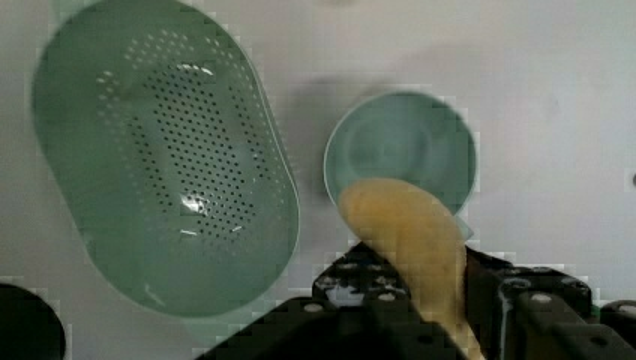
* **sensor-to-spot at column 597, row 182 distance:** 427mm.
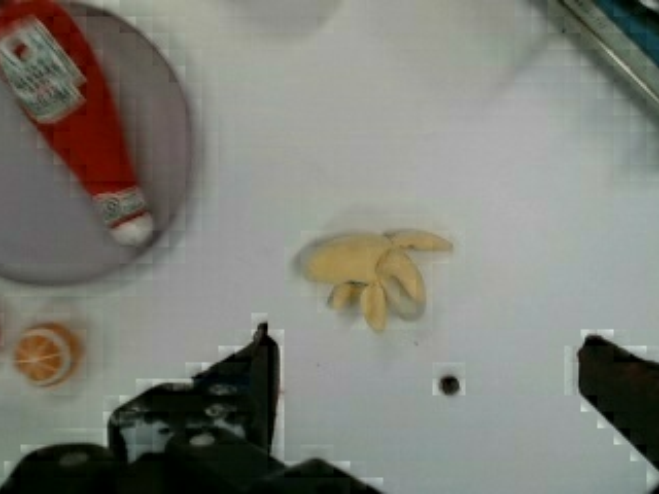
* **sensor-to-spot at column 342, row 268 distance:** 511mm.
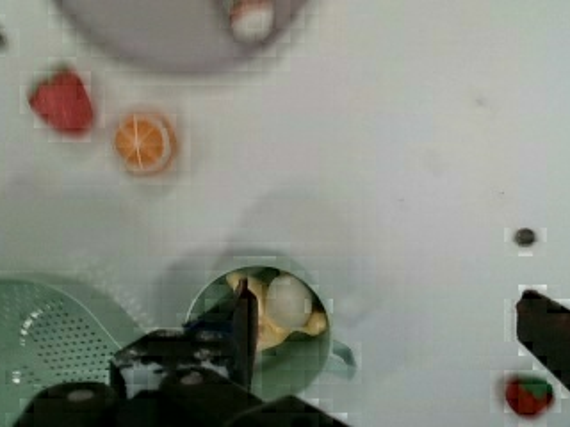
* **sensor-to-spot at column 218, row 40 distance:** 487mm.
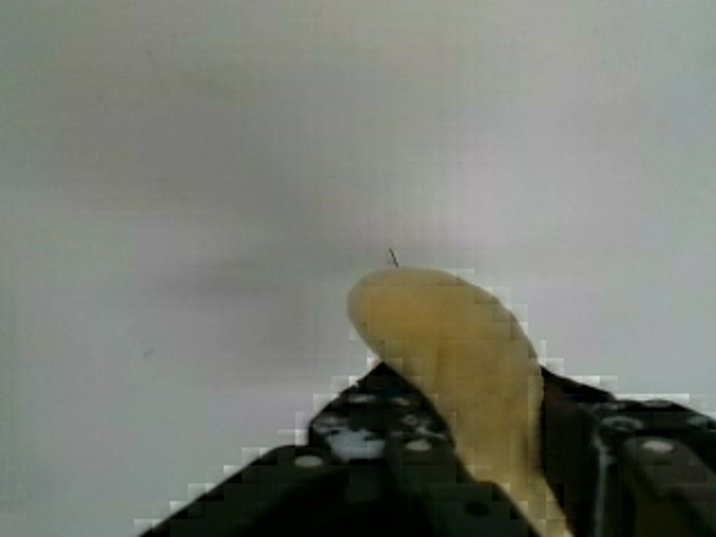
* **sensor-to-spot at column 397, row 361 distance:** 159mm.
